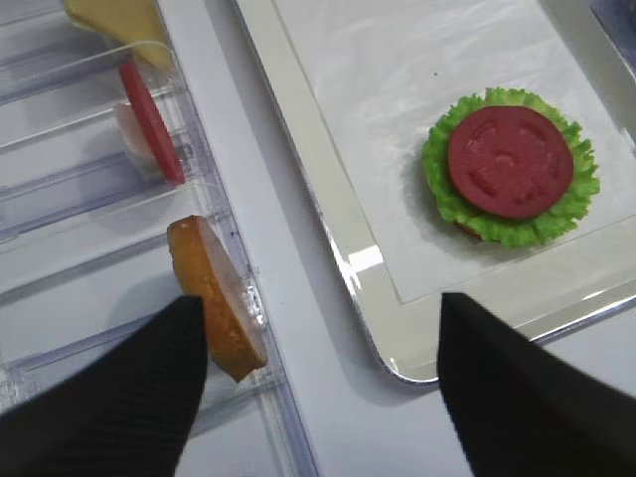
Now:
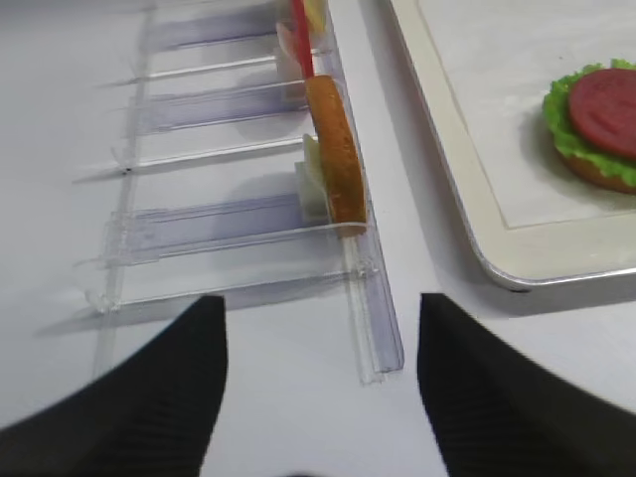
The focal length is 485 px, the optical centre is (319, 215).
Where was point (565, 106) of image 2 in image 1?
[445, 161]
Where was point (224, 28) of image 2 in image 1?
[44, 66]
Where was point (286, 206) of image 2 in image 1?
hidden
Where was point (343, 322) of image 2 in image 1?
[262, 444]
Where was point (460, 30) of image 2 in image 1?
[327, 43]
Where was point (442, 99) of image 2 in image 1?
[321, 147]
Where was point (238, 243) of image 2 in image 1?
hidden
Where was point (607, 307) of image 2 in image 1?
hidden
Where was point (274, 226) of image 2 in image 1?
hidden
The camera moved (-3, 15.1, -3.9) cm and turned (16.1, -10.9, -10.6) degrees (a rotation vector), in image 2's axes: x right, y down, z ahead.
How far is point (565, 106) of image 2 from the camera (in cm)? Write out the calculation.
Same point in image 1: (445, 161)
Lens distortion: small
Corrected for the turn = (445, 161) rotated by (-16.1, 10.9, 10.6) degrees = (548, 335)
Shift in y = 335 − 106 = 229 px
Pixels from centre = 335 − 215 = 120 px
Depth = (focal length × move down − pixels from centre × move ahead) / shift = (485 × 15.1 − 120 × (-3.9)) / 229 = (7323.5 − (-468)) / 229 = 7791.5 / 229 = 34.0 cm
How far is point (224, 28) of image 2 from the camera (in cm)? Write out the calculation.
Same point in image 1: (44, 66)
Lens distortion: small
Corrected for the turn = (44, 66) rotated by (-16.1, 10.9, 10.6) degrees = (181, 178)
Shift in y = 178 − 28 = 150 px
Pixels from centre = 178 − 215 = -37 px
Depth = (focal length × move down − pixels from centre × move ahead) / shift = (485 × 15.1 − (-37) × (-3.9)) / 150 = (7323.5 − 144.3) / 150 = 7179.2 / 150 = 47.9 cm
